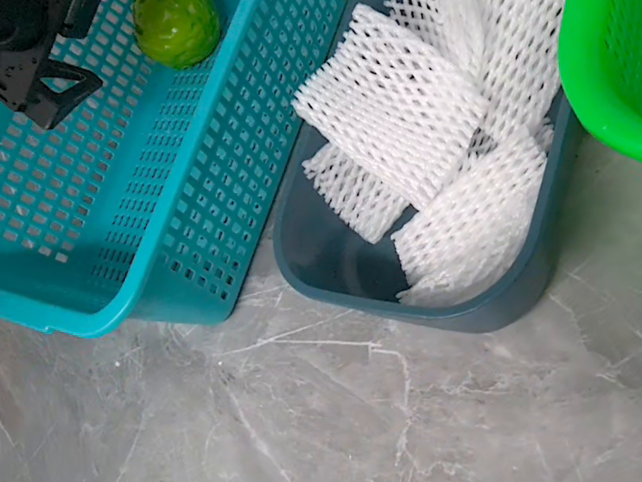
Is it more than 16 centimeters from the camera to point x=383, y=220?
Yes
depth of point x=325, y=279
~36.0 centimeters
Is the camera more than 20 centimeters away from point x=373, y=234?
Yes
